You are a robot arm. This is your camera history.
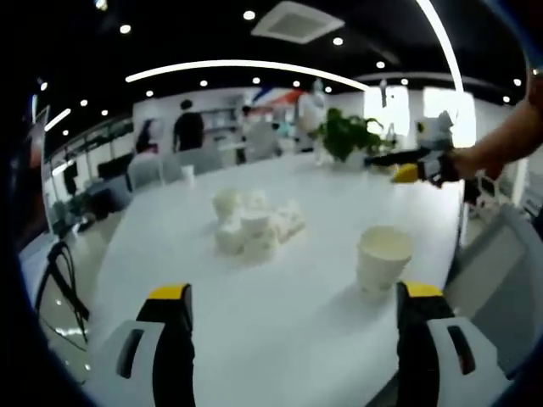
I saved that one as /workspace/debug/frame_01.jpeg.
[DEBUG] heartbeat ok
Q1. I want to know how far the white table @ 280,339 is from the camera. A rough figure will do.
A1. It's about 175 mm away.

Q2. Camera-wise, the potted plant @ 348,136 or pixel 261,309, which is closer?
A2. The nearer one is pixel 261,309.

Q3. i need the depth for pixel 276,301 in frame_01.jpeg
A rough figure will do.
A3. About 231 mm from the camera.

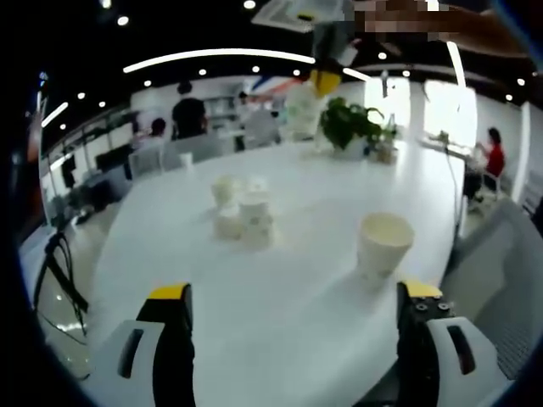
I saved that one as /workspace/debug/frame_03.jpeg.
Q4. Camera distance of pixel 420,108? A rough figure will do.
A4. Roughly 3557 mm.

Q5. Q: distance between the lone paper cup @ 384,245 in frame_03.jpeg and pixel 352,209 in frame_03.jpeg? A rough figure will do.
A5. About 255 mm, straight-line.

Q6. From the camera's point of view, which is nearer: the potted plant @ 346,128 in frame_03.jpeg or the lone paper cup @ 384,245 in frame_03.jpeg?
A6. It looks like the lone paper cup is nearer.

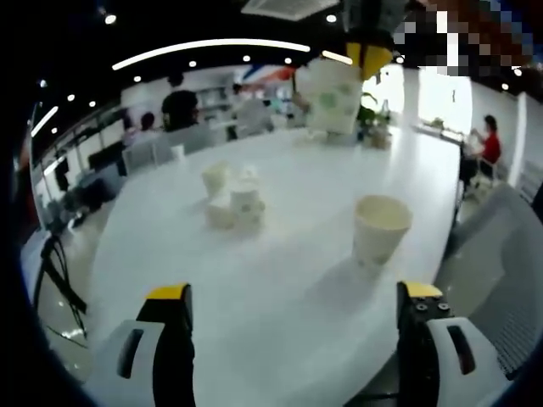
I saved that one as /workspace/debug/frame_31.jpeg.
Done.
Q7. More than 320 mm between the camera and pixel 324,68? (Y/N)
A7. N

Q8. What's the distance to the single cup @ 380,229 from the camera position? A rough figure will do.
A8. Its depth is about 166 mm.

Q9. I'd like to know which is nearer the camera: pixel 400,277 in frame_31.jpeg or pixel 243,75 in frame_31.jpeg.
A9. Pixel 400,277 in frame_31.jpeg, I think.

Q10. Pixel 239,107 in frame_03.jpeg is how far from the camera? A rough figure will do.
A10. About 4559 mm from the camera.

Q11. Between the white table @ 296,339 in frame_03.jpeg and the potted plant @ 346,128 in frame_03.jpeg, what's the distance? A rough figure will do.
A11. It's about 802 mm.

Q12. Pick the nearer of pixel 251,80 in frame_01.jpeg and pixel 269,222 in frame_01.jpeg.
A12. Pixel 269,222 in frame_01.jpeg, it seems.

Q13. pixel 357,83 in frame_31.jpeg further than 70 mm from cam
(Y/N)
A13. Y

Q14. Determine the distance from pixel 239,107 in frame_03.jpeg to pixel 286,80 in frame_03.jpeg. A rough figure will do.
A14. It's about 1926 mm.

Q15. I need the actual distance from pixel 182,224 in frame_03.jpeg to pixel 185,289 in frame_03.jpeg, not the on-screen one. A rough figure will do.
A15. Around 360 mm.

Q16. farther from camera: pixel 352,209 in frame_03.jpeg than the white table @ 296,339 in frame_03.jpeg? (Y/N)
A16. Y

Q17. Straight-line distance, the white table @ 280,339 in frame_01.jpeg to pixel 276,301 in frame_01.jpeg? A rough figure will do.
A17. It's about 62 mm.

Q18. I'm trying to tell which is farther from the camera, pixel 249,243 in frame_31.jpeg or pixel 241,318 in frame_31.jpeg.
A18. That would be pixel 249,243 in frame_31.jpeg.

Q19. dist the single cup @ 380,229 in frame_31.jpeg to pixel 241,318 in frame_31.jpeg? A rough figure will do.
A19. I'd say 184 mm.

